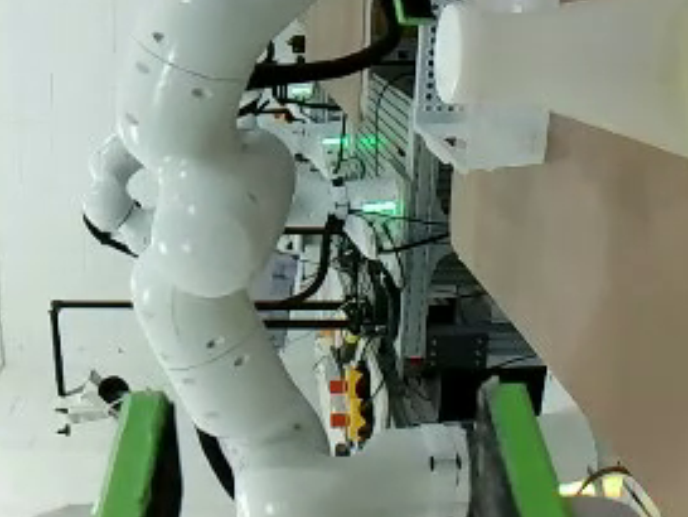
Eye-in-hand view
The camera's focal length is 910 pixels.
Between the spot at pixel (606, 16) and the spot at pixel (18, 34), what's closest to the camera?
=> The spot at pixel (606, 16) is the nearer one.
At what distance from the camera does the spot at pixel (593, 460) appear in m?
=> Roughly 0.95 metres.
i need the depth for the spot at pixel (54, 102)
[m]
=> Close to 3.96 metres.
